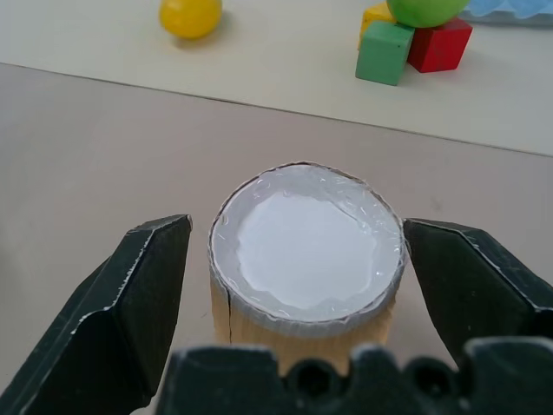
Length of the straight line joining the surface at 223,313 and the surface at 114,279? Tell me briefly.
Close to 0.035 m.
the surface at 114,279 vs the surface at 335,351, which is further away
Tell me briefly.
The surface at 335,351, by depth.
The surface at 505,266 and the surface at 386,82: which one is nearer to the camera? Tell me briefly.
The surface at 505,266, by the look of it.
How far is the surface at 505,266 from the surface at 363,289? Tell me briefly.
Looks like 0.031 m.
From the surface at 456,253, how far is the surface at 335,351? Tell me briefly.
Best guess: 0.036 m.
Estimate the camera's range to the surface at 223,313. Tell me briefly.
0.089 m from the camera.
Give the depth of the surface at 456,253 relative to the camera. Tell me briefly.
Close to 0.077 m.
More than 0.12 m between the camera and the surface at 363,289? Reply YES or NO.
NO
